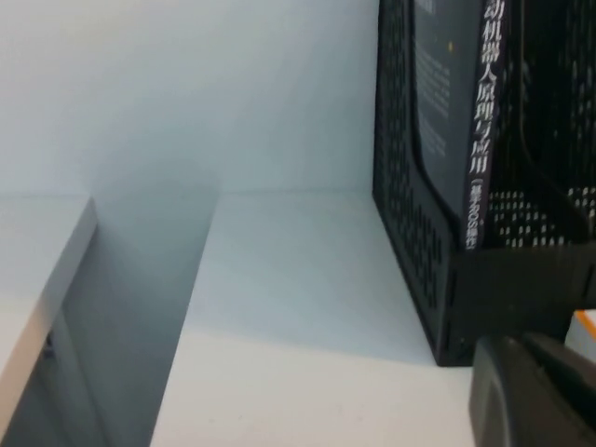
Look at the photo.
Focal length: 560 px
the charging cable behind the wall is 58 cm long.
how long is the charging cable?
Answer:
the charging cable is 58 cm long.
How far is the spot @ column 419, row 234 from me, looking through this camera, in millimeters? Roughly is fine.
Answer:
418
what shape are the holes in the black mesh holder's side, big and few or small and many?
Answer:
they're small holes, and there are many of them.
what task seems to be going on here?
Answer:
it's not clear, since nothing is being handled and the view just shows a white surface next to a black mesh holder.
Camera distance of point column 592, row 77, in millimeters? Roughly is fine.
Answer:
526
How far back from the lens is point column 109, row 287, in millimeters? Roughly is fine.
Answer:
692
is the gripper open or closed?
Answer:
i can't tell, because the photo doesn't show enough of the gripper to say.
